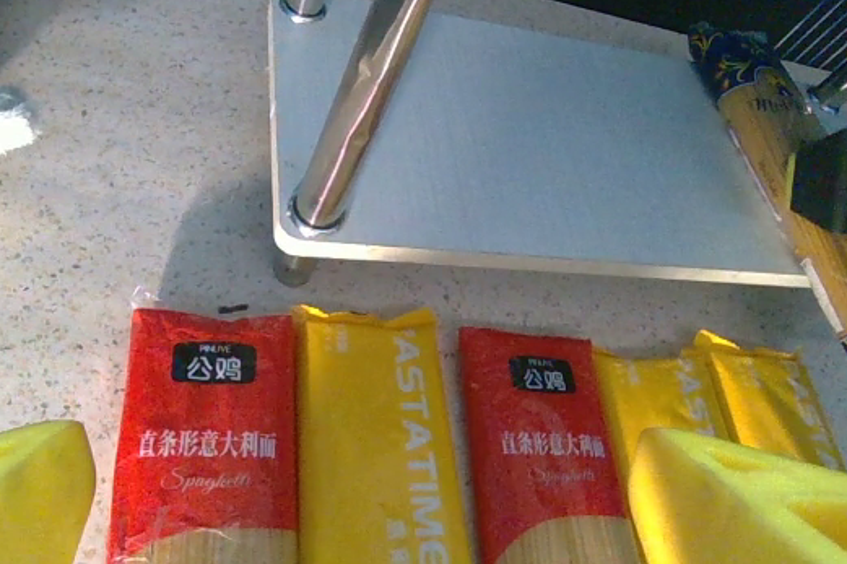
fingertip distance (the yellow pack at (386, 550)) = 8.8 inches.
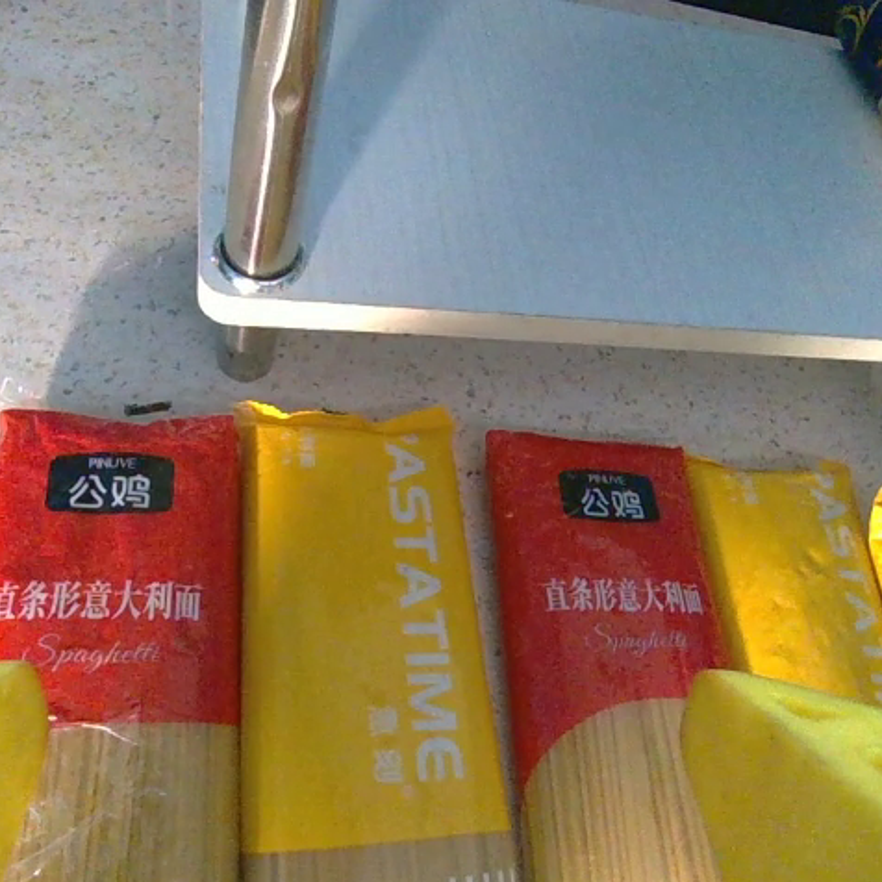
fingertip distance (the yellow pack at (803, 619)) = 9.8 inches.
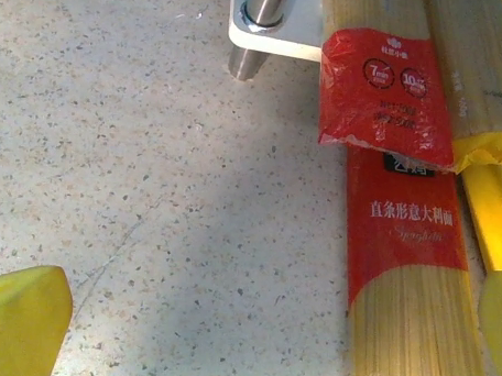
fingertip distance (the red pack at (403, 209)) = 8.9 inches.
